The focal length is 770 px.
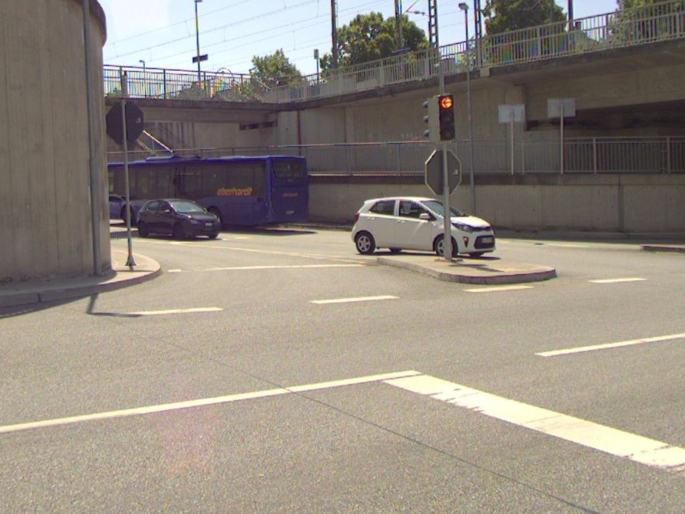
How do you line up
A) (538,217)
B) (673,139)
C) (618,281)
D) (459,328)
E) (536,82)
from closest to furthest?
(459,328) < (618,281) < (538,217) < (536,82) < (673,139)

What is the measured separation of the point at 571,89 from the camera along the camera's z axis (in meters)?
31.6

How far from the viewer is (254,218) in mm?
30998

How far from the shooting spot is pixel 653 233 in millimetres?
27480

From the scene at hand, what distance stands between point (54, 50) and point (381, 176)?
2111cm

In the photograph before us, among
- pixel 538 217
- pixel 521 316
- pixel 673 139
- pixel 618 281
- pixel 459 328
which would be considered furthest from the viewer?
pixel 673 139

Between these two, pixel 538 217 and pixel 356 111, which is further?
pixel 356 111

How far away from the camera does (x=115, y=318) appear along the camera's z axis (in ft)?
26.7

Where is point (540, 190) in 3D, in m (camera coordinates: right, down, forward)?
(7.11, -2.41, 30.31)

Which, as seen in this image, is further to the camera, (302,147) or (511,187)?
(302,147)

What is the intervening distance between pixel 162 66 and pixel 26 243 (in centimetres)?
2309

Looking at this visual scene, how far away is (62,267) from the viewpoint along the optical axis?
41.5 feet

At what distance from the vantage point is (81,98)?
13.4 meters

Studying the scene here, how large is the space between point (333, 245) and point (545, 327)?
12886 mm

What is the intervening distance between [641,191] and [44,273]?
936 inches

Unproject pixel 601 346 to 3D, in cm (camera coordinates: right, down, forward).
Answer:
(239, 79, 803)

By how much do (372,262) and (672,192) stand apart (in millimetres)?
17559

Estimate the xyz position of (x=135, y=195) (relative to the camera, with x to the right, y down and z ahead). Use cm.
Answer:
(-981, -277, 3546)

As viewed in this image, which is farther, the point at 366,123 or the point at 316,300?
the point at 366,123

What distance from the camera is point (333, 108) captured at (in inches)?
1486

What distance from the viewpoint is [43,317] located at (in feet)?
25.9

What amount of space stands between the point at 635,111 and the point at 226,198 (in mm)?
18027

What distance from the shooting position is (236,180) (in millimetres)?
31133
